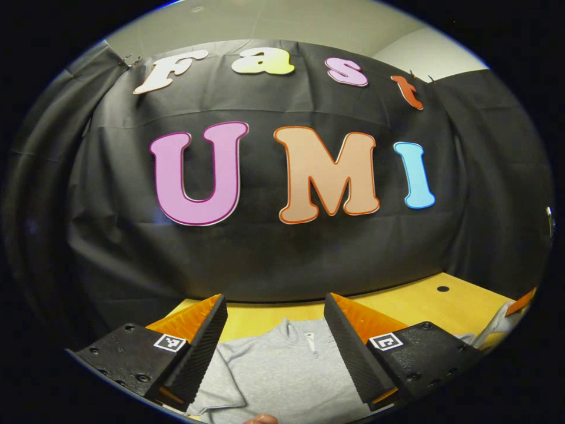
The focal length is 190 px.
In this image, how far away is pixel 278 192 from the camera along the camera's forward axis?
0.523 m

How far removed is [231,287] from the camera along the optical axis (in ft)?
1.786

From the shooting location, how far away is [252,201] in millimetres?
516

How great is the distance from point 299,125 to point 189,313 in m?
0.578

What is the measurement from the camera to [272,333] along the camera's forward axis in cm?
38.5

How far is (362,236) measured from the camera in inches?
21.56

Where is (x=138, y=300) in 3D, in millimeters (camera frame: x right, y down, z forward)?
(-506, 356, 446)

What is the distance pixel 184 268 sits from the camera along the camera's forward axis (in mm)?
518

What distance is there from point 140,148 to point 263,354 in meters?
0.748

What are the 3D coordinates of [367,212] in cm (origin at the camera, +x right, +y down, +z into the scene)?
(26.5, 0.3, 54.5)

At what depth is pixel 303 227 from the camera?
542 mm

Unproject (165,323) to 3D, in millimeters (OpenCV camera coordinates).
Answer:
(-67, 74, 76)

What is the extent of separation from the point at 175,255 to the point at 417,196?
0.845 metres

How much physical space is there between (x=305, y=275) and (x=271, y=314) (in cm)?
17.7

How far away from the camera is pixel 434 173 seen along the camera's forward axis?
1.798 ft

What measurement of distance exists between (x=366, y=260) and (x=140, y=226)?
74.4 centimetres

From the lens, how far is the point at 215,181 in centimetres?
49.5

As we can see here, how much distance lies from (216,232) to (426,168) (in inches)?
30.64
